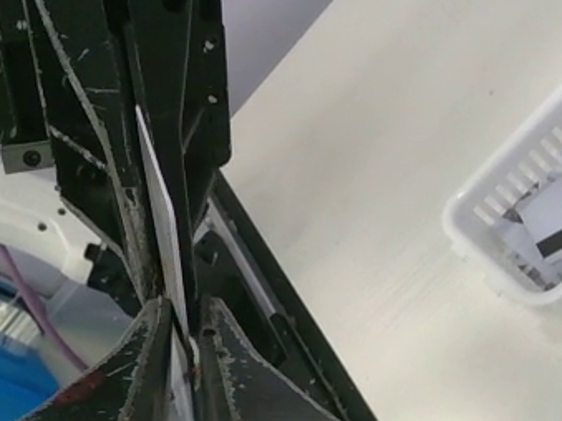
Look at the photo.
Prompt: Which is nearer in depth, point <234, 279> or point <101, 403>?
Response: Point <101, 403>.

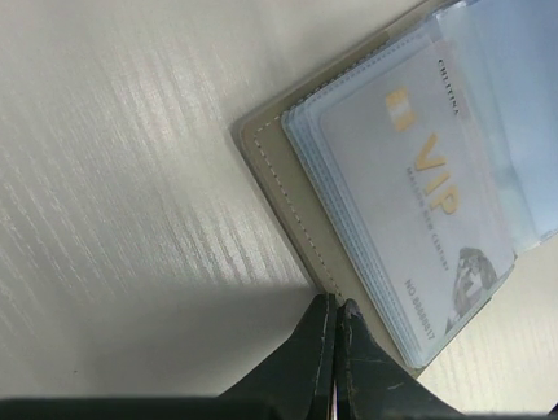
Prompt: Which is nearer in depth, point <113, 3> or point <540, 344>?
Response: Point <113, 3>.

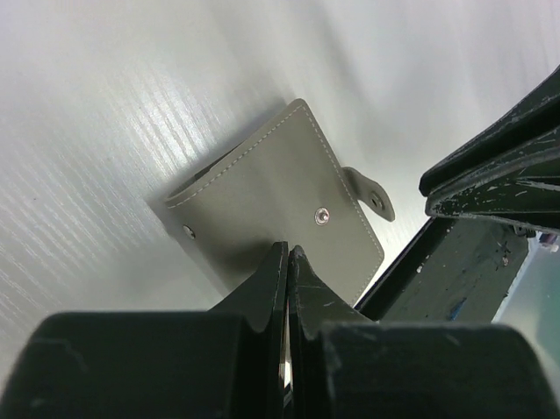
Prompt: Which is nearer in depth, point <17, 249> or point <533, 78>?
Response: Point <17, 249>.

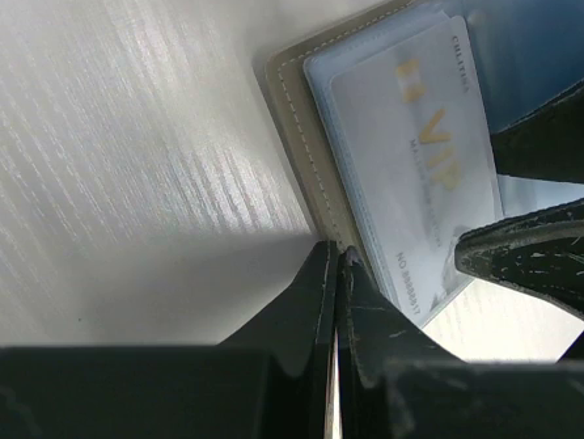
Prompt: Which is nearer in depth, point <551, 140> or point <215, 423>?
Response: Point <215, 423>.

